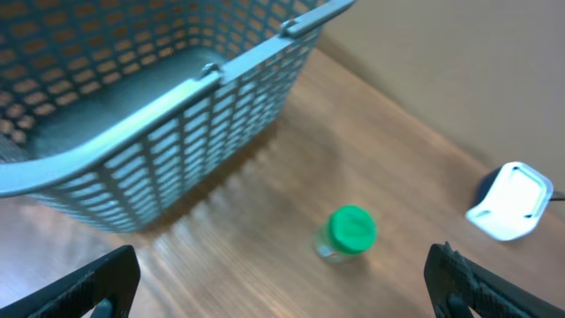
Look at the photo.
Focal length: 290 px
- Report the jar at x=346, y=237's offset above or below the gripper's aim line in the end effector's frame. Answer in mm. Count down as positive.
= 193
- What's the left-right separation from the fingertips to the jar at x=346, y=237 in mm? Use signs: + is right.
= 86
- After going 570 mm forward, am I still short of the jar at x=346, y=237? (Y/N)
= N.
